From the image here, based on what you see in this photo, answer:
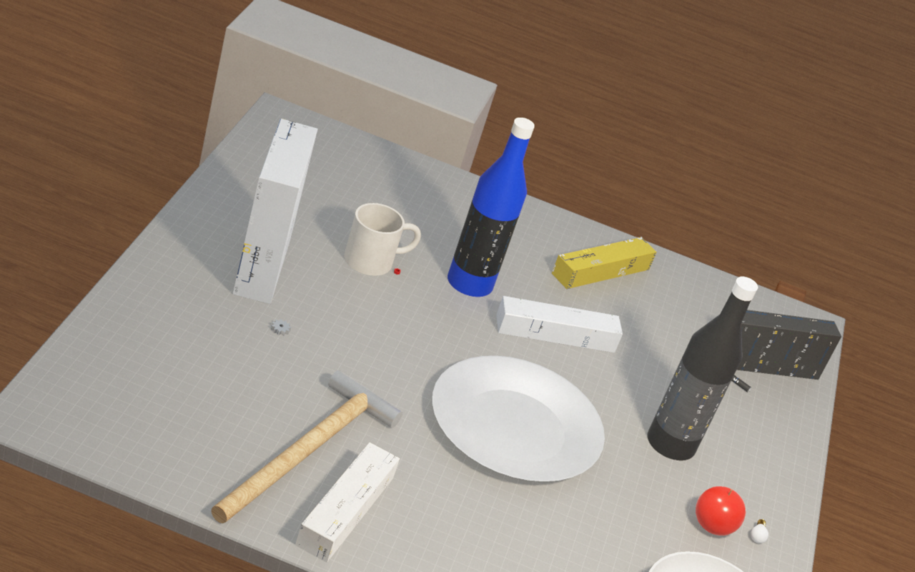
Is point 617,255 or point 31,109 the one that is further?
point 31,109

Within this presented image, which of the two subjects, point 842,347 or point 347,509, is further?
point 842,347

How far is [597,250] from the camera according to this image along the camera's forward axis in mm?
2555

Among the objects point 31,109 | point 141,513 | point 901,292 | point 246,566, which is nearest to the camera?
point 141,513

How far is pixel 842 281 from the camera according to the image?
4.42 meters

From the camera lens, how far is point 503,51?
497.5 cm

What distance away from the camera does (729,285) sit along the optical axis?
2.65m

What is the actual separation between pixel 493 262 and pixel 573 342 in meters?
0.17

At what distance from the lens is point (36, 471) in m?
1.95

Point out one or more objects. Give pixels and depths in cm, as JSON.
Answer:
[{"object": "box", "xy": [787, 344], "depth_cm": 244.4}]

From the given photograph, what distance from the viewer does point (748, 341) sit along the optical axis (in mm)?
2428

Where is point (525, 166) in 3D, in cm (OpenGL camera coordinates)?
(19.5, 34.1, -446.0)

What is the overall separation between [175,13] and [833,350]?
8.984 feet

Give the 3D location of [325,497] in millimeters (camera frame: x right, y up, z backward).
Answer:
(-166, -266, -1957)

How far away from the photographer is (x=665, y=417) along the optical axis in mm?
2228

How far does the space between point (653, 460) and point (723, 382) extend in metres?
0.16

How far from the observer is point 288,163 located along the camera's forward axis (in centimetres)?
220.5

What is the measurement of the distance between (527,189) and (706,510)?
2.32m
